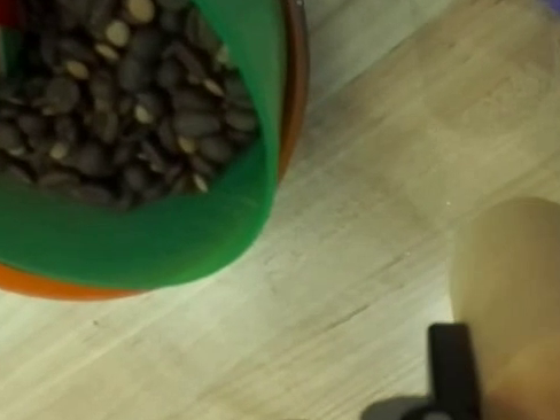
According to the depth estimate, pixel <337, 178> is 10.3 inches from the camera.
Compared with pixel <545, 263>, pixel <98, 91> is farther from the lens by 1.8 inches.
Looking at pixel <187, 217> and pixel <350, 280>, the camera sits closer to pixel <187, 217>.
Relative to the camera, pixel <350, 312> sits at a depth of 11.0 inches.
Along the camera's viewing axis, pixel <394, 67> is 9.7 inches out.
